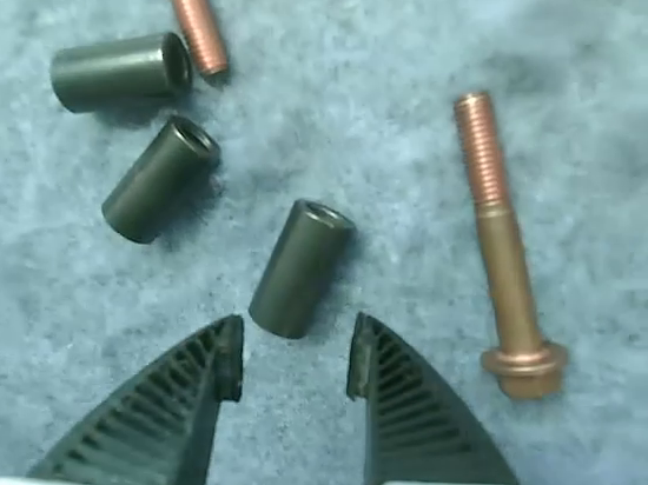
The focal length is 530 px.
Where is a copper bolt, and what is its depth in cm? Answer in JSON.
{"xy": [501, 245], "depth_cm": 12.8}
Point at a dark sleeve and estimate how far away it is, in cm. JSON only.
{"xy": [301, 268], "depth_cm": 13.7}
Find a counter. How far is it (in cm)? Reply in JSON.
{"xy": [0, 304], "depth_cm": 18.2}
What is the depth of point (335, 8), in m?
0.14
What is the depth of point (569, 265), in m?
0.13
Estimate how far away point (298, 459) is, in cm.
16.2
